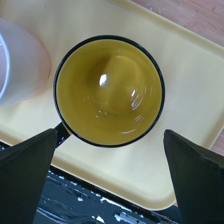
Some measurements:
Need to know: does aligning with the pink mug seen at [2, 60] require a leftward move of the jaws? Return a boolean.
True
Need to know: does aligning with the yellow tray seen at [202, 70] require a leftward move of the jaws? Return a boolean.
False
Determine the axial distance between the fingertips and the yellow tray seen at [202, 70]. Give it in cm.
9.3
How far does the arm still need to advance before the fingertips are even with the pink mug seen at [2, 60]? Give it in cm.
10.3
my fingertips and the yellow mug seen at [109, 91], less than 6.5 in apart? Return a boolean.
True
